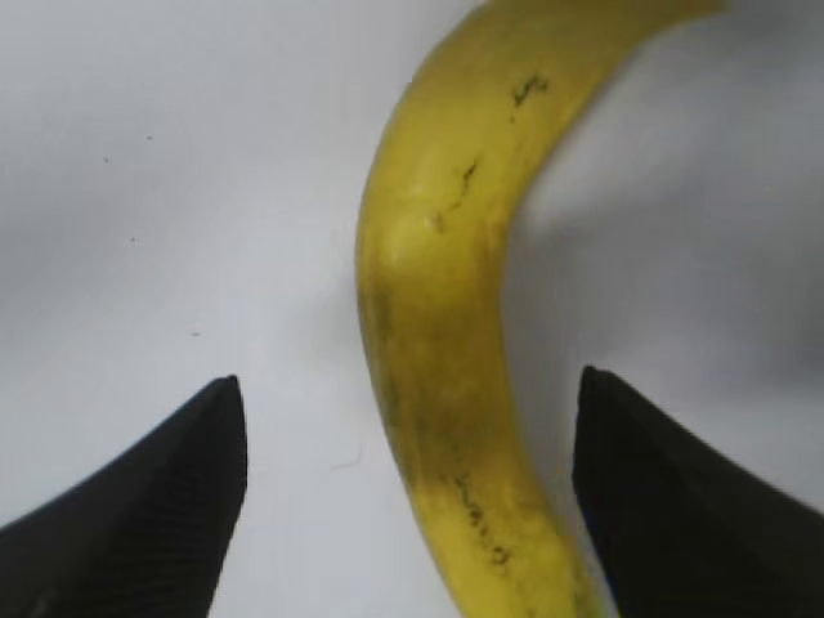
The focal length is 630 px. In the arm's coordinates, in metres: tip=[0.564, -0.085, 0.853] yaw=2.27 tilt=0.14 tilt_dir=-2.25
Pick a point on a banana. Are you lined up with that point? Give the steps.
Banana: pixel (437, 296)
Spot straight below the gripper: (409, 384)
Error right in the picture ≈ 0.005 m
Error up in the picture ≈ 0.020 m
Picture right, in the arm's axes = (cos(yaw), sin(yaw)) = (cos(2.27), sin(2.27)) = (-0.644, 0.765)
Picture up, in the arm's axes = (-sin(yaw), cos(yaw)) = (-0.765, -0.644)
Move = error right × picture right + error up × picture up = 0.005 × (-0.644, 0.765) + 0.020 × (-0.765, -0.644) = (-0.019, -0.009) m
New position = tip + move = (0.564, -0.085) + (-0.019, -0.009) = (0.545, -0.094) m
Distance to move = √((-0.019)² + (-0.009)²) = 0.021 m
Lined up (within 0.02 m)? 0.021 ≥ 0.02, so no
